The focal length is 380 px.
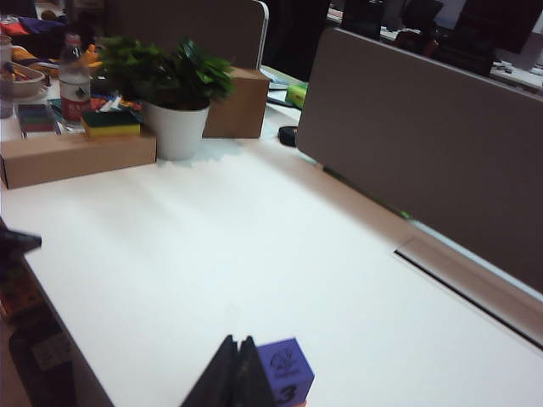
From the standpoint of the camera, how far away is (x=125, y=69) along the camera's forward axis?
2.583ft

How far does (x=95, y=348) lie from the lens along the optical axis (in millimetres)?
478

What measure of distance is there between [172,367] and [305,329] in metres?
0.19

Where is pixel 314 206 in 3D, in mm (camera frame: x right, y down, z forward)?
(85, 9, 862)

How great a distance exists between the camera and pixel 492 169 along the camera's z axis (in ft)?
2.34

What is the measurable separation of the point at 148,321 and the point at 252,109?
2.224 feet

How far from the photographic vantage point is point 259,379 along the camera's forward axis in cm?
8.2

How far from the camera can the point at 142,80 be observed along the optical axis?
80.1 centimetres

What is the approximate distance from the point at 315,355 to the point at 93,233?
0.41m

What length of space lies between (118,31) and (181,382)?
1210mm

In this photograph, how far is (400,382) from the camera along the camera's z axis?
0.52 metres

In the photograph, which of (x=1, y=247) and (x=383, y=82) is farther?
(x=383, y=82)

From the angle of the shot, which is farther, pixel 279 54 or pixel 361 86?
pixel 279 54

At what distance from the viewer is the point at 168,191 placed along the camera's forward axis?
803mm

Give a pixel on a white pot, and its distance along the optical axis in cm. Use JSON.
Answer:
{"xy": [177, 134], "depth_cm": 86.8}

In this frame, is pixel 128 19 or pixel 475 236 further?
pixel 128 19

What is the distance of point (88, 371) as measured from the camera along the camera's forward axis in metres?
0.46

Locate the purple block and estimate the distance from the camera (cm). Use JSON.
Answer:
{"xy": [286, 369], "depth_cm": 39.1}

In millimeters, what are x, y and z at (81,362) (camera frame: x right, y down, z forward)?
(-235, 193, 465)
